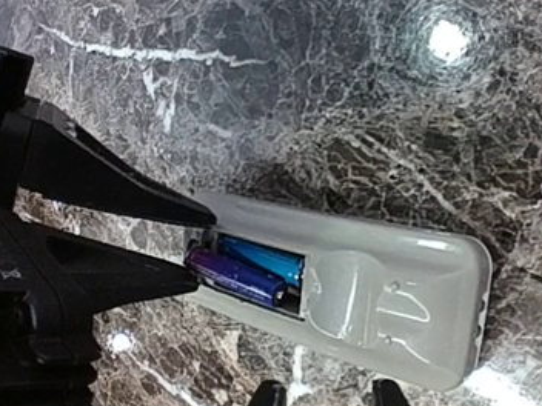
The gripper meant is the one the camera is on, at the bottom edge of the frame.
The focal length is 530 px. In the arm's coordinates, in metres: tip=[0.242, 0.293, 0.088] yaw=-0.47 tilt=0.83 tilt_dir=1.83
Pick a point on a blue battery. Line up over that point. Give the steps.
Blue battery: at (285, 265)
Spot straight below the gripper: (329, 402)
Offset right in the image ≈ -0.063 m
Offset up in the image ≈ 0.018 m
Image right, in the arm's axes = (cos(yaw), sin(yaw)) = (cos(-0.47), sin(-0.47)) = (0.892, -0.453)
Image up, in the arm's axes = (-sin(yaw), cos(yaw)) = (0.453, 0.892)
Move = offset right × image right + offset up × image up = -0.063 × (0.892, -0.453) + 0.018 × (0.453, 0.892) = (-0.048, 0.045) m
Goal = tip + move = (0.242, 0.293) + (-0.048, 0.045) = (0.194, 0.338) m
Length of the move = √((-0.048)² + 0.045²) = 0.066 m
Lined up before the move (within 0.02 m)? 0.066 ≥ 0.02, so no
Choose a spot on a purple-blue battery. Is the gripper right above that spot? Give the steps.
Purple-blue battery: at (234, 276)
Spot straight below the gripper: (329, 402)
Offset right in the image ≈ -0.081 m
Offset up in the image ≈ 0.014 m
Image right, in the arm's axes = (cos(yaw), sin(yaw)) = (cos(-0.47), sin(-0.47)) = (0.892, -0.453)
Image up, in the arm's axes = (-sin(yaw), cos(yaw)) = (0.453, 0.892)
Move = offset right × image right + offset up × image up = -0.081 × (0.892, -0.453) + 0.014 × (0.453, 0.892) = (-0.066, 0.049) m
Goal = tip + move = (0.242, 0.293) + (-0.066, 0.049) = (0.176, 0.342) m
Length of the move = √((-0.066)² + 0.049²) = 0.082 m
Lined up (within 0.02 m)? 0.082 ≥ 0.02, so no
